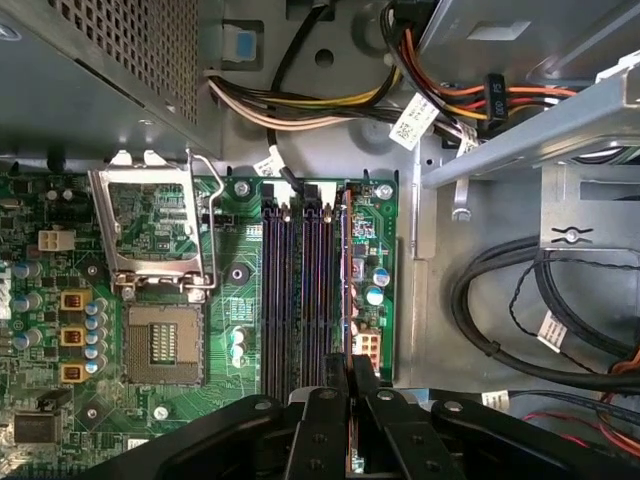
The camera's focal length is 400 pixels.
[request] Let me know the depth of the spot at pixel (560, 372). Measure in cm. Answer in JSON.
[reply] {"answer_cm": 19.2}
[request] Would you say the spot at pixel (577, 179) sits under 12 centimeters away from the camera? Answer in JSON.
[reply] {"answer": false}
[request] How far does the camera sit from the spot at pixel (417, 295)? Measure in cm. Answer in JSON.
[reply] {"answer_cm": 21.6}
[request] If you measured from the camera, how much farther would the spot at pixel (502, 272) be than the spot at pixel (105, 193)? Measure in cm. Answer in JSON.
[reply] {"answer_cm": 3.5}
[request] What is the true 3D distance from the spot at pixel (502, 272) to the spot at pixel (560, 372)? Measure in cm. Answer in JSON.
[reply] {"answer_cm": 5.6}
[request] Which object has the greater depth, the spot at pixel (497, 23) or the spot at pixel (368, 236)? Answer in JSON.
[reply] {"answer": "spot at pixel (368, 236)"}
